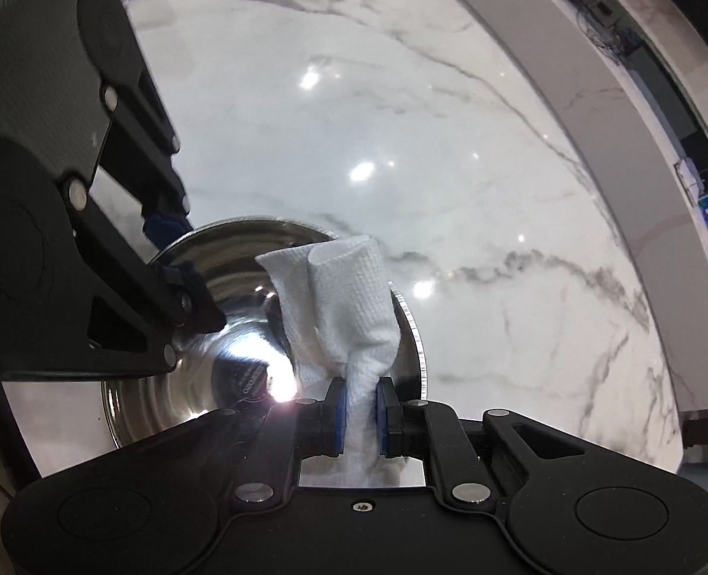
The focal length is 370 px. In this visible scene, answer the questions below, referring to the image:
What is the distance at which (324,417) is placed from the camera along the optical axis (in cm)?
10.1

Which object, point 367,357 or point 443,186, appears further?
point 443,186

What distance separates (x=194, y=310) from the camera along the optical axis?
4.88 inches

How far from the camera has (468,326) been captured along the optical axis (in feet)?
0.616

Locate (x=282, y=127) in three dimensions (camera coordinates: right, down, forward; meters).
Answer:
(-0.038, -0.084, 0.179)

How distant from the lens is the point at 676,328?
443mm

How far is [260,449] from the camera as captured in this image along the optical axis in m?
0.069

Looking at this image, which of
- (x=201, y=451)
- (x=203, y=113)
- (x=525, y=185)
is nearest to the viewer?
(x=201, y=451)

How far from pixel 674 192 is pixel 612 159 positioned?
0.117 m

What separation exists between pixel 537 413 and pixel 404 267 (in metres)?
0.119

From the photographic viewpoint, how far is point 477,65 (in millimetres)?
258

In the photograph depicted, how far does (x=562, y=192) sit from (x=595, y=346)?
122 millimetres

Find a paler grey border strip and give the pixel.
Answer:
(578, 94)

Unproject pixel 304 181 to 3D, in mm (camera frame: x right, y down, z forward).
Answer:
(-24, -52, 176)

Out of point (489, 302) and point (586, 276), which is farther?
point (586, 276)

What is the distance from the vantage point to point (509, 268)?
0.208 meters

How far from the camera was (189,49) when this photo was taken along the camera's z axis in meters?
0.172

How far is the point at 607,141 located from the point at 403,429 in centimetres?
59.1
